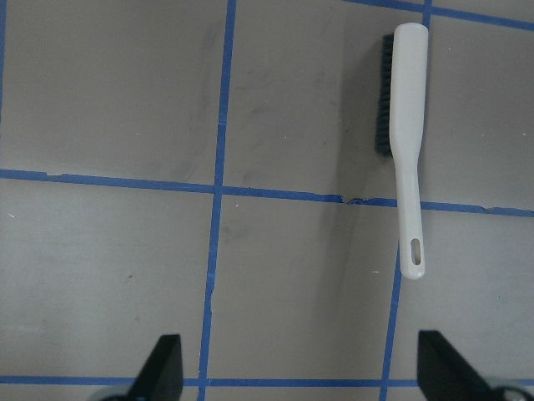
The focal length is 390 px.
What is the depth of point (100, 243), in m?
0.44
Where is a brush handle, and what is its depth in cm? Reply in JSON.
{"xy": [410, 38], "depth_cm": 41.7}
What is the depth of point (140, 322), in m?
0.46
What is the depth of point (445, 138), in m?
0.49
